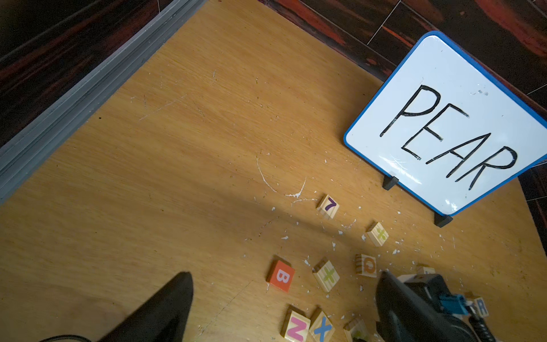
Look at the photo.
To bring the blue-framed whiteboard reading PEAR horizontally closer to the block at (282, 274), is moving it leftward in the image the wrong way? no
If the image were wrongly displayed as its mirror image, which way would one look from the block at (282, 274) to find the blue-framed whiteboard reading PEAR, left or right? left
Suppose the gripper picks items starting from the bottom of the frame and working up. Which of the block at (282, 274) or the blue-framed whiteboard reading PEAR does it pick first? the block
